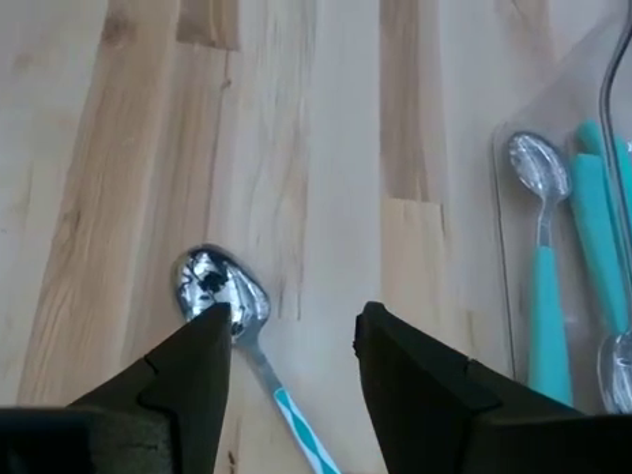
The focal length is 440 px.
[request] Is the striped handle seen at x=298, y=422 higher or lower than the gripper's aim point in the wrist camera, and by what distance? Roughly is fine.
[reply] down: 93 mm
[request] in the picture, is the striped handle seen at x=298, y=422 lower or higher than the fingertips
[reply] lower
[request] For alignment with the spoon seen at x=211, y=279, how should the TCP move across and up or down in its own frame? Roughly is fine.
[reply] left: 31 mm, down: 36 mm
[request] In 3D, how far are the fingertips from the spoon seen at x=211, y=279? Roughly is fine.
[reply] 116 mm
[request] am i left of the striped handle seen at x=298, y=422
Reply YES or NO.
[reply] YES
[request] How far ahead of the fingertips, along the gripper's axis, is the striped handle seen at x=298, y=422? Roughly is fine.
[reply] 69 mm
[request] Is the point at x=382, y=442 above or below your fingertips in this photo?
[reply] below
